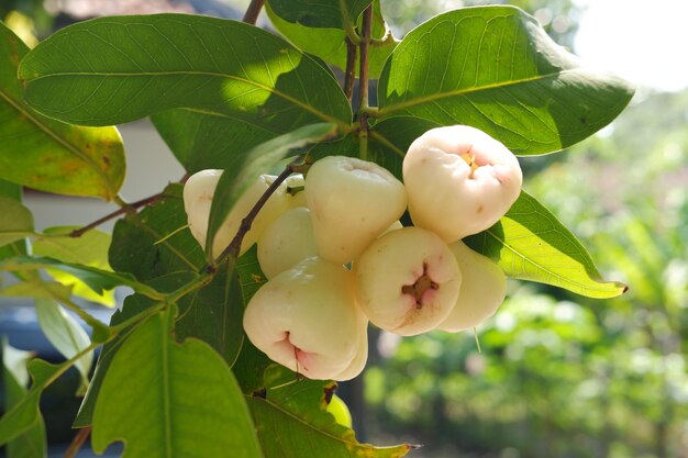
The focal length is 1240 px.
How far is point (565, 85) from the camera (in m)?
0.513
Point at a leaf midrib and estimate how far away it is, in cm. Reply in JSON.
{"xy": [203, 73], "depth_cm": 54.3}
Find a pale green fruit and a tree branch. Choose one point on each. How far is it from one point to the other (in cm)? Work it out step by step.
Pale green fruit: pixel (307, 319), depth ~ 48.1 cm
Tree branch: pixel (364, 82), depth ~ 55.3 cm
Offset in the image plane ~ 10.3 cm
Depth offset = 55.3 - 48.1 = 7.2 cm
Distance = sqrt(offset in the image plane**2 + depth offset**2) = sqrt(10.3**2 + 7.2**2) = 12.6 cm
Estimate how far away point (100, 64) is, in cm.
55.4
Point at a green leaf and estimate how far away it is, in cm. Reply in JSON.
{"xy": [177, 74], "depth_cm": 54.5}
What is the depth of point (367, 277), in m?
0.481
